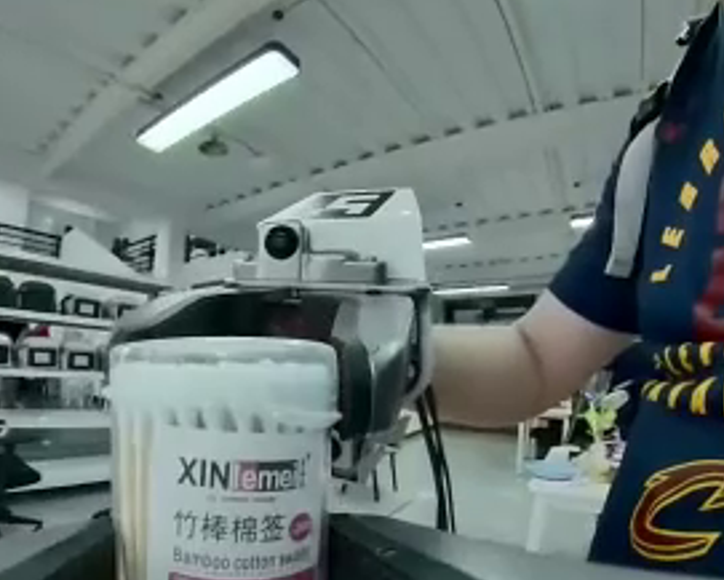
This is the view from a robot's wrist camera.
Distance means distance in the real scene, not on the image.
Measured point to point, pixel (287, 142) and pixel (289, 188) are 0.82 m apart.
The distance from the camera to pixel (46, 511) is 2.00 m.
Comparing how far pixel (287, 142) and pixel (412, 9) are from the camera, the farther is pixel (287, 142).
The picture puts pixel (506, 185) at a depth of 4.13 m.
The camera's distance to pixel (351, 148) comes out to 3.37 m.
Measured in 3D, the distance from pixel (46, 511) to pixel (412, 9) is 3.93 m.
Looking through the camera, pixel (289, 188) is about 4.01 m away.
